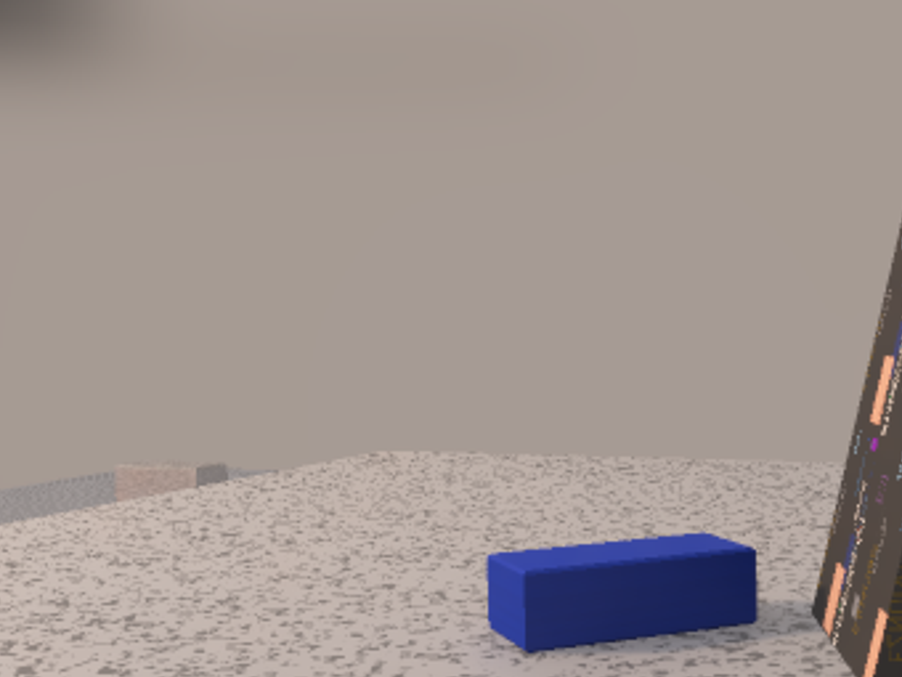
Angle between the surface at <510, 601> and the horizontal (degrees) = 90
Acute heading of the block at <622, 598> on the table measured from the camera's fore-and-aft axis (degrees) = 73
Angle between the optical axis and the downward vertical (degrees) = 89
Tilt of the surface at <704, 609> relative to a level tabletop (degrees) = 90
